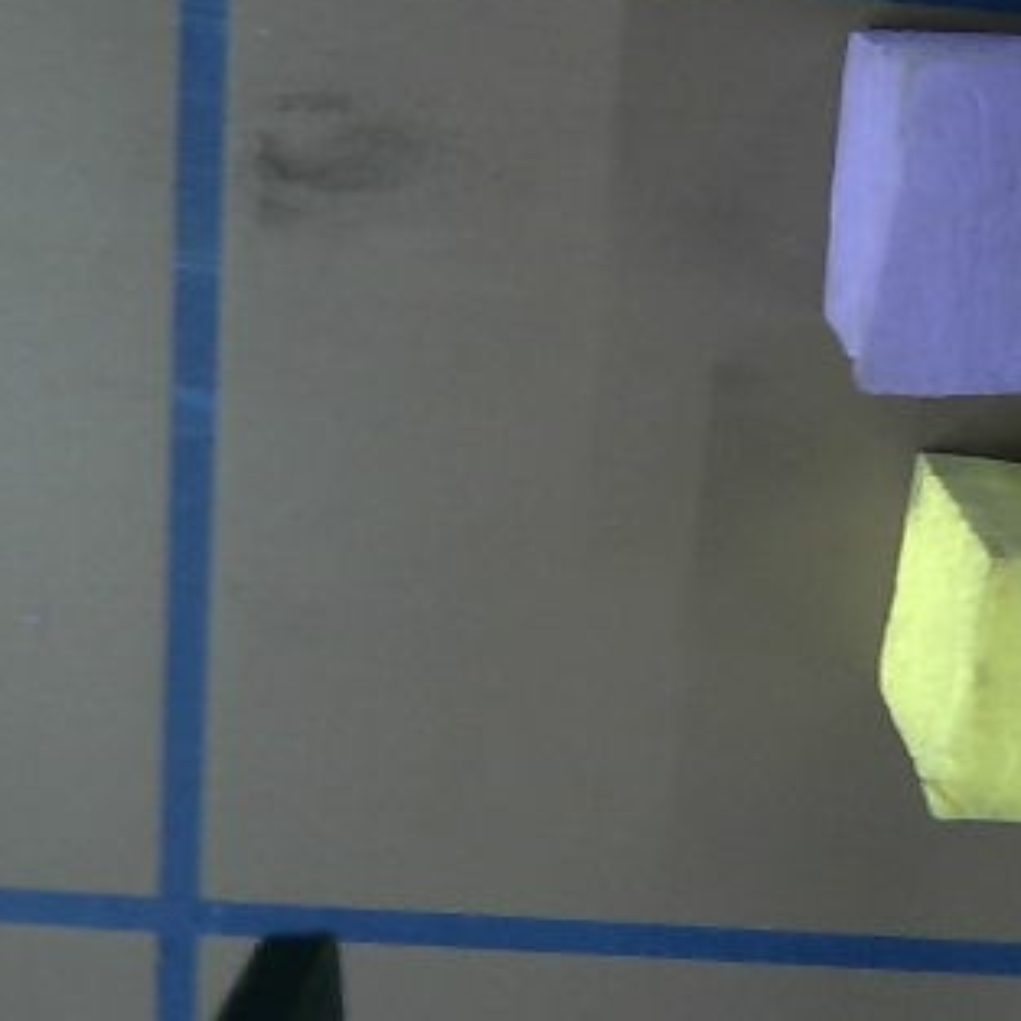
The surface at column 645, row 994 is 0cm above the table.
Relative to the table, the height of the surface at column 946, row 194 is 6cm.
